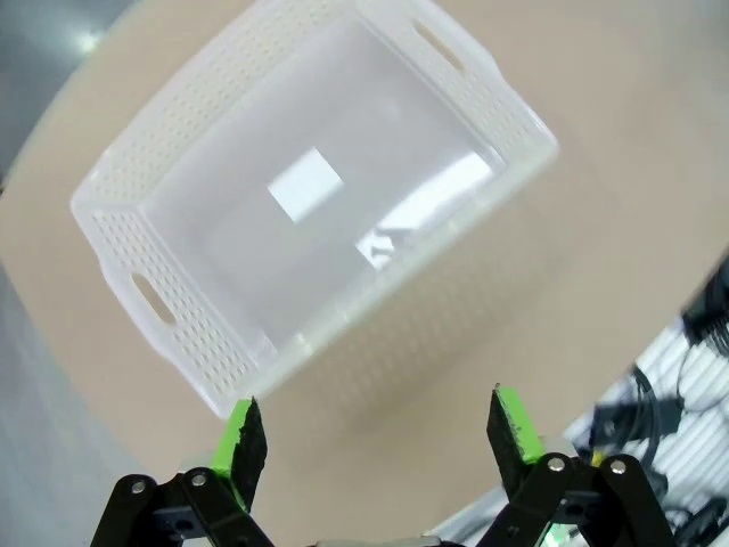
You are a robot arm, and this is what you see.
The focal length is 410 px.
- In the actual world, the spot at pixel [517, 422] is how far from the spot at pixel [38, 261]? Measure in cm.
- 46.4 centimetres
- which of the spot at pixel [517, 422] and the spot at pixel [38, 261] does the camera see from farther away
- The spot at pixel [38, 261]
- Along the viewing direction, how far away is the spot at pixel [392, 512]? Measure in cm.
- 33.9 centimetres
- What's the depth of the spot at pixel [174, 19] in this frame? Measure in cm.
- 30.9 centimetres
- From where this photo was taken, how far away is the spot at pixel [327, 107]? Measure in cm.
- 30.6 centimetres
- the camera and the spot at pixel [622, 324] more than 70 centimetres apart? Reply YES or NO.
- NO
